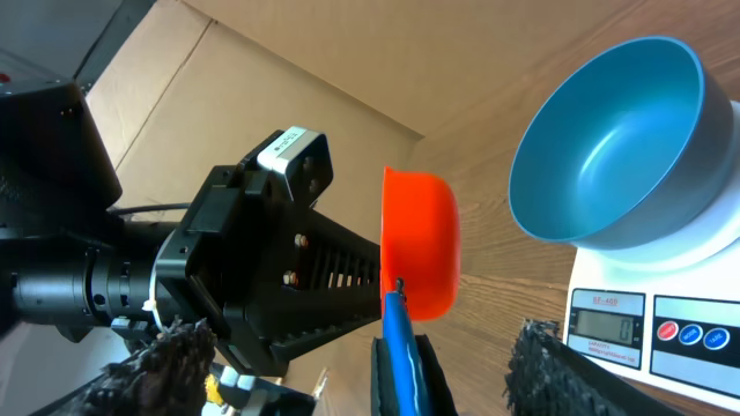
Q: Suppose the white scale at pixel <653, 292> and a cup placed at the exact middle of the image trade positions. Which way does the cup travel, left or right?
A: right
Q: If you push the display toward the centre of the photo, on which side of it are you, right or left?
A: right
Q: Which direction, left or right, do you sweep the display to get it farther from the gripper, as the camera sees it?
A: right
